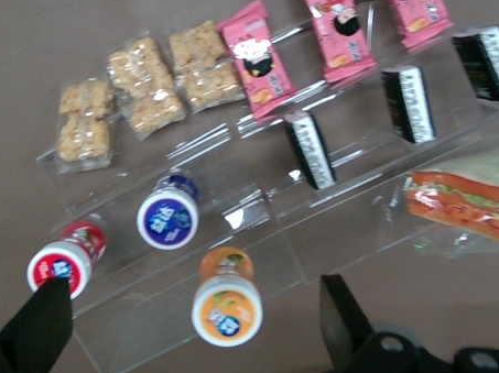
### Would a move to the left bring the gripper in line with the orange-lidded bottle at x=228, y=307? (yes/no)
No.

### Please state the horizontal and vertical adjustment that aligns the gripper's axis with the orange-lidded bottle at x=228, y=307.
Right by 0.4 inches / down by 4.2 inches.

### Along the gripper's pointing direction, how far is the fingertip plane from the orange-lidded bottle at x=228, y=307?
6.6 inches.

